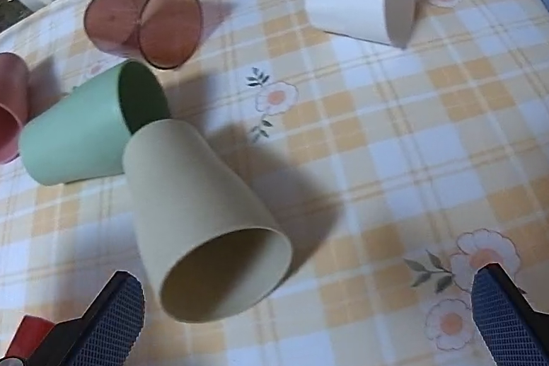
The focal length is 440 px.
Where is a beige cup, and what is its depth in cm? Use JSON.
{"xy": [238, 250], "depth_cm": 23.9}
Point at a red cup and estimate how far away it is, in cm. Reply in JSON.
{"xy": [155, 23], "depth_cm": 31.4}
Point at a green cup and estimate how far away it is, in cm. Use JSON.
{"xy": [76, 141], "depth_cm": 25.7}
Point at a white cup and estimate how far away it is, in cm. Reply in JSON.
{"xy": [359, 1], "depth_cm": 27.9}
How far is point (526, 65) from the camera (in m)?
0.281
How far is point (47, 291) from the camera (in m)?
0.259
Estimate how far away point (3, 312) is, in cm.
25.6
